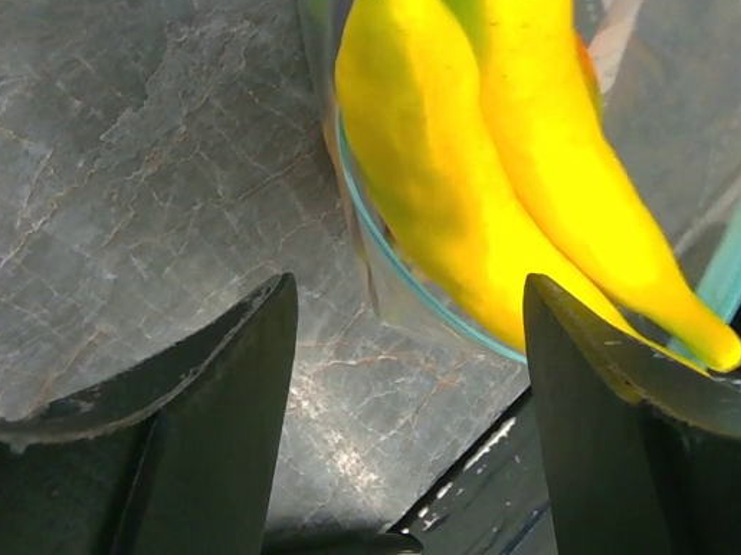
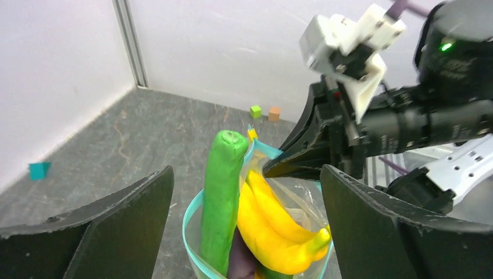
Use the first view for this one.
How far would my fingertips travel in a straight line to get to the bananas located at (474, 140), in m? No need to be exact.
0.04 m.
